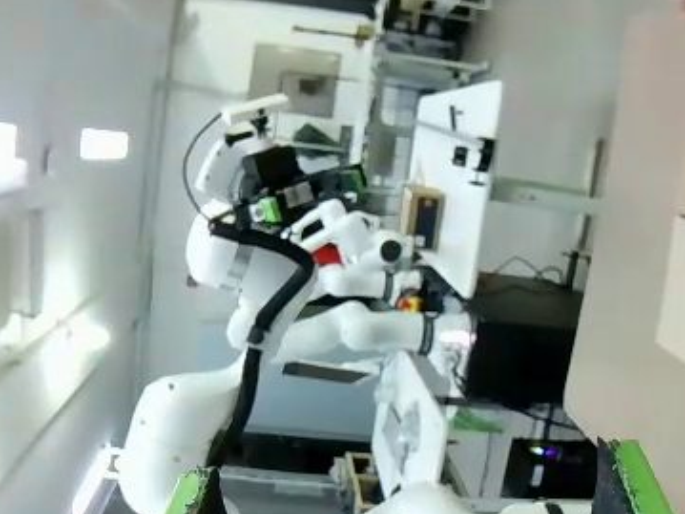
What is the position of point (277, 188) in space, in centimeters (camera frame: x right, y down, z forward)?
(-7.0, -7.4, 74.7)

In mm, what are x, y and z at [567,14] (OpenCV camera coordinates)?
(1044, -1160, 3051)

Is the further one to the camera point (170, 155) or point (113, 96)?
point (170, 155)

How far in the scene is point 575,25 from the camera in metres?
2.94

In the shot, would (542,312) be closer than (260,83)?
Yes

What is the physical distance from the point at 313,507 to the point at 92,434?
5.180 feet

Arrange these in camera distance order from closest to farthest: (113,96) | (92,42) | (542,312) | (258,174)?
(258,174), (542,312), (92,42), (113,96)

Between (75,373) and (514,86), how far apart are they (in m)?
2.81

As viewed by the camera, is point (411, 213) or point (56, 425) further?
point (56, 425)

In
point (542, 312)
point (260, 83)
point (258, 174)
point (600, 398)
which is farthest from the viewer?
point (260, 83)

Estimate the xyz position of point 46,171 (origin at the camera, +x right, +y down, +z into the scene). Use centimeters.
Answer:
(-127.1, -38.3, 281.5)

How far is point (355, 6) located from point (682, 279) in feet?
15.79

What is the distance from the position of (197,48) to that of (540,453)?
3.95m

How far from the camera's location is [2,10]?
2106mm

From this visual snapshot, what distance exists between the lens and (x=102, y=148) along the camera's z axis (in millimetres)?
3551

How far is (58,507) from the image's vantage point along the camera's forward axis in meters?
3.29

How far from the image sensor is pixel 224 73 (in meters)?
4.88

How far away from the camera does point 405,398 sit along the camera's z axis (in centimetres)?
228.7

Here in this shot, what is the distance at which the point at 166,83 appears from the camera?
190.11 inches

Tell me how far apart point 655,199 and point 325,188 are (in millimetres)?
413

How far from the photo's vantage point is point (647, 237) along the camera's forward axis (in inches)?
32.69

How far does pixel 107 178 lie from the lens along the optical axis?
3.74 metres

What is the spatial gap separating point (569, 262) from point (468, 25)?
265.7cm
